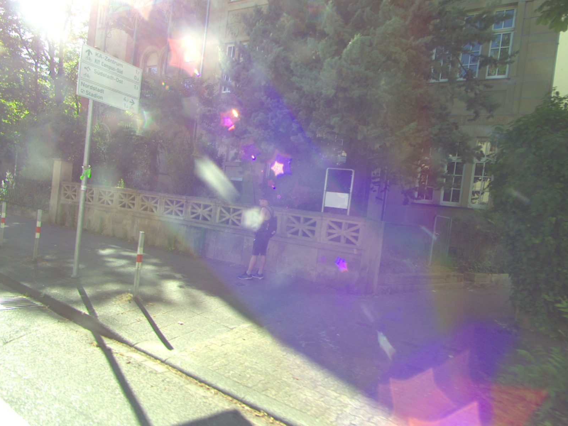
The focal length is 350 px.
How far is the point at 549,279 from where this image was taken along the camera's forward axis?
4.88 m

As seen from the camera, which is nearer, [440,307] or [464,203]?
[440,307]

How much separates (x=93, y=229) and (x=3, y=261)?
4.37 metres

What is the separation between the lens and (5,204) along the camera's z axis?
13483mm

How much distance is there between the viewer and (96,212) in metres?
10.6

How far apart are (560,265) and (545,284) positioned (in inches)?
13.2

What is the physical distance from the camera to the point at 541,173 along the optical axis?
4.87 m

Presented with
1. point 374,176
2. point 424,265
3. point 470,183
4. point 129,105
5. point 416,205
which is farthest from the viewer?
point 416,205

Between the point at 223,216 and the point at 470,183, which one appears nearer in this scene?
the point at 223,216

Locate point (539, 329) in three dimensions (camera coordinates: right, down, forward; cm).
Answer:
(377, 165, 501)

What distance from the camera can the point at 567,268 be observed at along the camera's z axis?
4754 millimetres

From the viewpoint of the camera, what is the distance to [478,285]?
29.4ft

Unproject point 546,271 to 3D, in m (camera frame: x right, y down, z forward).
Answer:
(3.81, 0.82, 4.95)

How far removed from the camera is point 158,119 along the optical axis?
34.3 ft

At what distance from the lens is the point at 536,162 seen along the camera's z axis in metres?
4.91

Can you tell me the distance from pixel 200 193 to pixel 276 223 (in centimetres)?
483

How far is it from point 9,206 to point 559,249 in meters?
16.4

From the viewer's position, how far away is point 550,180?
486cm

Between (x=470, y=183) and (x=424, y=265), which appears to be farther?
(x=470, y=183)

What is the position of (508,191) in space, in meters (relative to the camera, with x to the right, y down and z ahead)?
(3.16, -0.29, 4.85)

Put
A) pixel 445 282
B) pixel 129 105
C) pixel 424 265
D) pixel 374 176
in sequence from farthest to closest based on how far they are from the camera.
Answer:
pixel 374 176 > pixel 424 265 > pixel 445 282 > pixel 129 105

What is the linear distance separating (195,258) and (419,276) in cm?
517

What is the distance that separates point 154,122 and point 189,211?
3122mm
